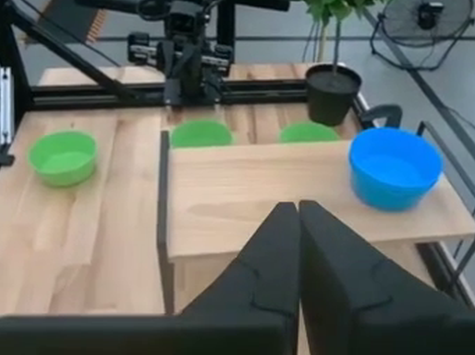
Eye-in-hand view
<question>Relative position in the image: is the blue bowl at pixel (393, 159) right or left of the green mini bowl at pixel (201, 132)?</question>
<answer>right</answer>
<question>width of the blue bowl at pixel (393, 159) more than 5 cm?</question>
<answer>yes</answer>
